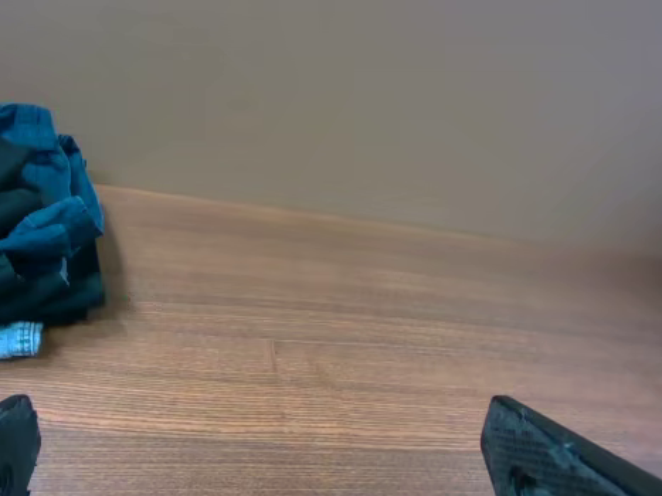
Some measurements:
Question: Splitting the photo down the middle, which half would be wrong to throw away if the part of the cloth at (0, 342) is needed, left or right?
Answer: Left.

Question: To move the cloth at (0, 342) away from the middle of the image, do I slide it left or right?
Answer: Left.

